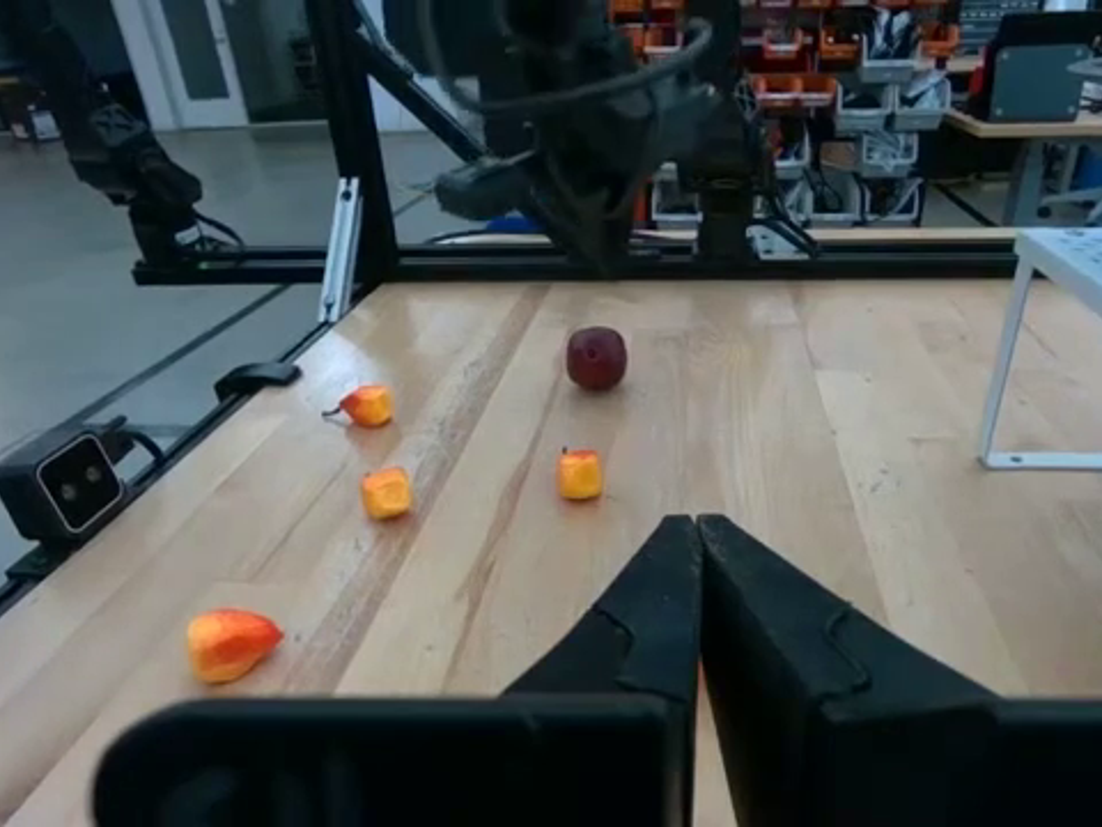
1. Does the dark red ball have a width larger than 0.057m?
no
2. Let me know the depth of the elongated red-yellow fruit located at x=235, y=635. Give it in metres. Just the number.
0.310
